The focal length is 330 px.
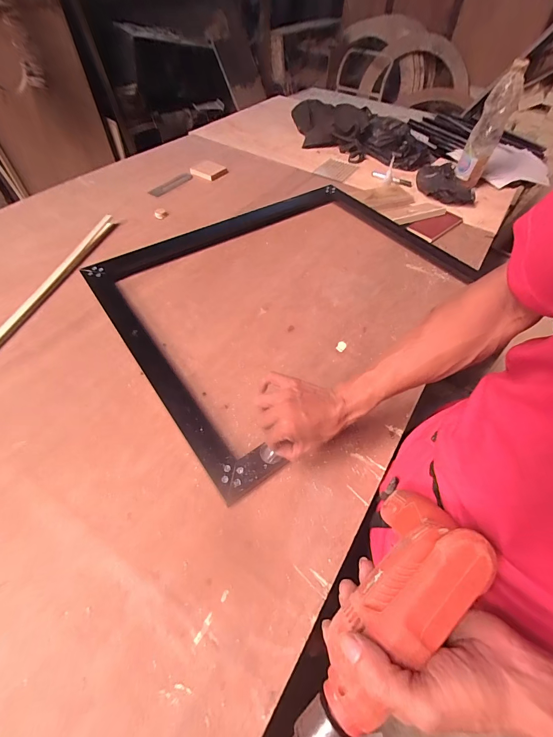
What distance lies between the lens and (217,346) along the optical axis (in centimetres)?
68.5

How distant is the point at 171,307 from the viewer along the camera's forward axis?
2.378ft

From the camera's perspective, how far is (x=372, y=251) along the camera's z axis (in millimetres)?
908

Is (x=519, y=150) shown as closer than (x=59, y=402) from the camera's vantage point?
No

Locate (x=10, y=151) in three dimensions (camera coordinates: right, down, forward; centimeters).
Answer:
(-118.5, -96.9, 146.0)

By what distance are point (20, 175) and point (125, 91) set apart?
2.387 feet

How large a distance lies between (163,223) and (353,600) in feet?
3.21

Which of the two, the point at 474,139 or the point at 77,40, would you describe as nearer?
the point at 474,139

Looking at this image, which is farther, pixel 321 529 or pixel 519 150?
pixel 519 150

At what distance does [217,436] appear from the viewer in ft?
1.78

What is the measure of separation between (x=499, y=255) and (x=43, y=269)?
1476 mm

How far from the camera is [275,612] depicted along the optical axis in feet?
1.36

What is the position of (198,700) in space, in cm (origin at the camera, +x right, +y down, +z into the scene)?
(-8.6, 36.7, 36.2)

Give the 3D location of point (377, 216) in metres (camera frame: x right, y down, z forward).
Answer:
(0.303, -0.457, 0.985)

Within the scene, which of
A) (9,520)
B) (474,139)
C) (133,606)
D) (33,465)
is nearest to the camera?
(133,606)

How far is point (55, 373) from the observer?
2.026ft

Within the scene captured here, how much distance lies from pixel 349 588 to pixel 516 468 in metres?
0.18

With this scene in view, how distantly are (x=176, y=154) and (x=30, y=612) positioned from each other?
4.188 feet

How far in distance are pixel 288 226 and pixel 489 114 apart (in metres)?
0.67

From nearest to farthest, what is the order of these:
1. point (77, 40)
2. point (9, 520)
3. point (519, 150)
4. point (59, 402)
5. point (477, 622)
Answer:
point (477, 622) < point (9, 520) < point (59, 402) < point (519, 150) < point (77, 40)

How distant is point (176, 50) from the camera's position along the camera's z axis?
74.54 inches

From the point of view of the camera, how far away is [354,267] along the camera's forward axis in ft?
2.83

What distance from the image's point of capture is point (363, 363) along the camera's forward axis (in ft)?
2.18
